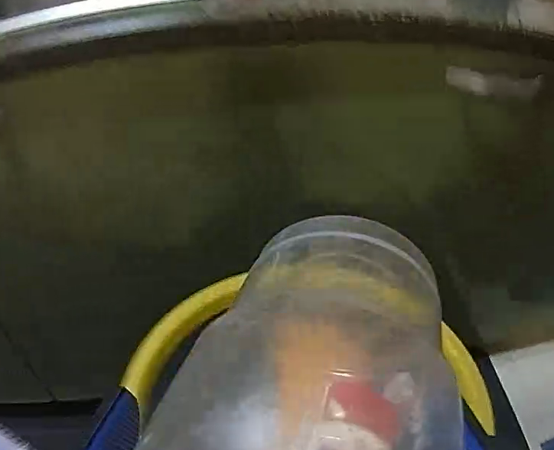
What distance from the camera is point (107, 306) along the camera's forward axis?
665 millimetres

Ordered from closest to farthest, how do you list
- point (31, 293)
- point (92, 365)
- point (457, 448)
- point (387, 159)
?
point (457, 448)
point (387, 159)
point (31, 293)
point (92, 365)

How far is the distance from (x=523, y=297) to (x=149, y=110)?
785 millimetres

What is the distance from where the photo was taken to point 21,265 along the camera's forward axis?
1.898 feet

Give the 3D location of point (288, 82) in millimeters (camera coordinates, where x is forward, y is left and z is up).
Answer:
(474, -12, 149)

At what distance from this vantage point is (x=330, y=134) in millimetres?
526

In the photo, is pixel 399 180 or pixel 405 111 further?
pixel 399 180

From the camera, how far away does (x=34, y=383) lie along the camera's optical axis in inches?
30.87

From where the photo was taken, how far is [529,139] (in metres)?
0.569

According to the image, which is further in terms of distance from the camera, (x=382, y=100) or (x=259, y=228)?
(x=259, y=228)

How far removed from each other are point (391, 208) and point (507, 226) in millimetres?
223

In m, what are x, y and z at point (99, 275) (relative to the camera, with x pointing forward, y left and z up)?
(0.619, 0.247, -0.067)

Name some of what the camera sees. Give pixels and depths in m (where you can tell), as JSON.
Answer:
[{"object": "clear plastic cup", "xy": [302, 424]}, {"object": "yellow-rimmed black trash bin", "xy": [163, 340], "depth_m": 0.294}]

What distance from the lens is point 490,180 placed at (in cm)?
61.2

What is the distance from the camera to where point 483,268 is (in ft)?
2.476

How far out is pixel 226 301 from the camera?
32.8 cm

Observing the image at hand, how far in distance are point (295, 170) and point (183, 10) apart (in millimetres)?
227

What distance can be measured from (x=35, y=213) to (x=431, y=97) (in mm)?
490
